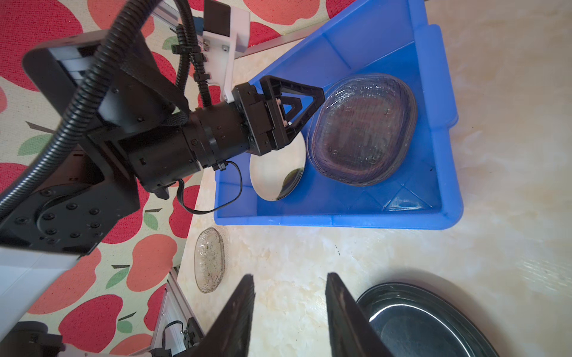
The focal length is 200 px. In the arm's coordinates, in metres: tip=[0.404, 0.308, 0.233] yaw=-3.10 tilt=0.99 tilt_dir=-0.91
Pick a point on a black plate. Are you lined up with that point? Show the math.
Black plate: at (418, 324)
Going straight down, the gripper lands at: (402, 251)
Gap right in the image ~ 0.006 m
Gap up in the image ~ -0.071 m
Image right, in the arm's axes = (cos(yaw), sin(yaw)) = (cos(-3.10), sin(-3.10)) = (-0.999, -0.042)
Image up, in the arm's axes = (-sin(yaw), cos(yaw)) = (0.042, -0.999)
Move = gap right * image right + gap up * image up = 0.006 * (-0.999, -0.042) + (-0.071) * (0.042, -0.999) = (-0.009, 0.071) m
Target = tip + move = (0.404, 0.308) + (-0.009, 0.071) = (0.395, 0.379) m
Length of the move = sqrt((-0.009)**2 + 0.071**2) = 0.072 m
Lined up (within 0.02 m)? 0.072 >= 0.02, so no
